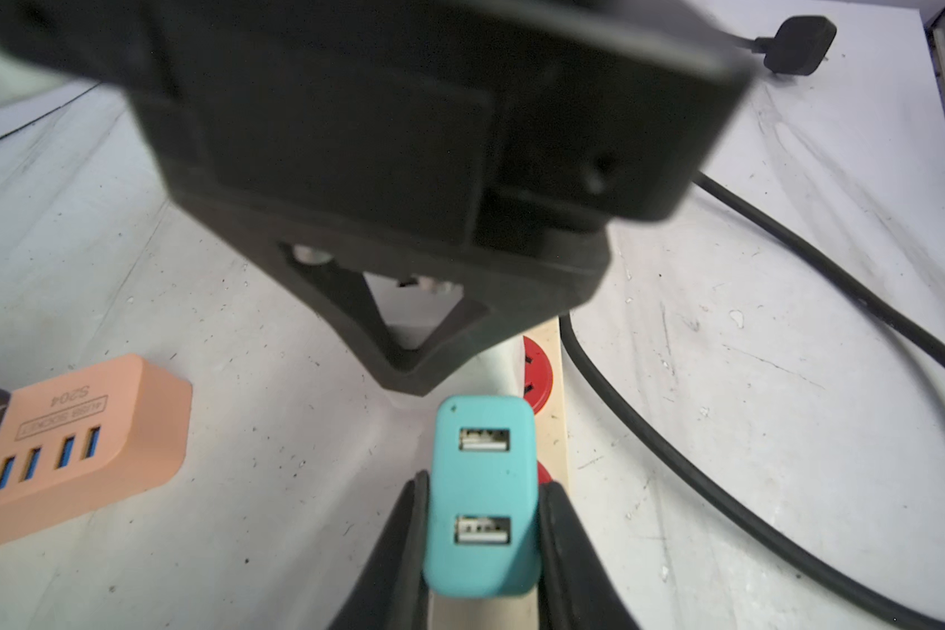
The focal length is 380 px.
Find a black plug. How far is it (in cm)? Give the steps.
Location: (799, 44)
Opposite edges: (783, 22), (814, 71)
Apparent size = √((814 − 783)² + (71 − 22)²) = 58 px
Physical size ≈ 4.2 cm
Depth = focal length × physical size / apparent size = 380 × 4.2 / 58 = 27.5 cm
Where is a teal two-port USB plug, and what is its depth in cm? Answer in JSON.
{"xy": [481, 558], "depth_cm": 6.8}
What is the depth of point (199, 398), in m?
0.188
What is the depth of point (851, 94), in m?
0.285
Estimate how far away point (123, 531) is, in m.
0.158
